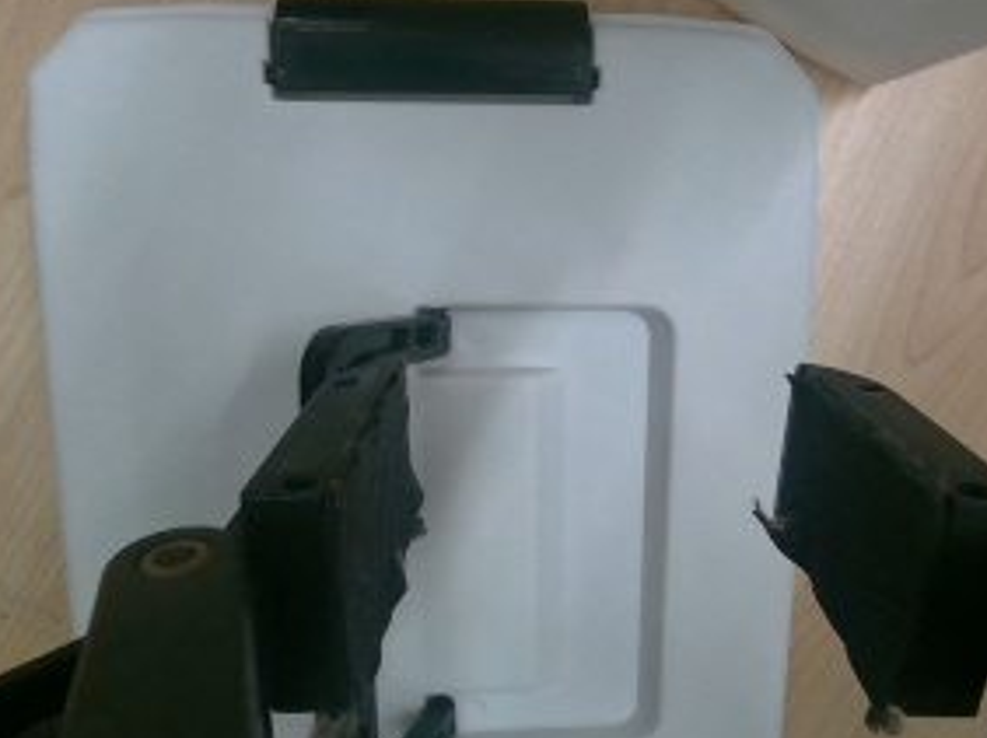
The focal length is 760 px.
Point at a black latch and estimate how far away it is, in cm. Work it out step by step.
Pixel: (362, 47)
Opposite edges: (271, 46), (593, 51)
Size in the image = sqrt((593 - 271)^2 + (51 - 46)^2) = 322 px
Actual size ≈ 6.8 cm
Distance from the camera = focal length * actual size / size in the image = 760 * 6.8 / 322 = 16.0 cm
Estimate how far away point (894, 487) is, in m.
0.081
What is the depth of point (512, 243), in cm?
17.2
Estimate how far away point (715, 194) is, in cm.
17.4
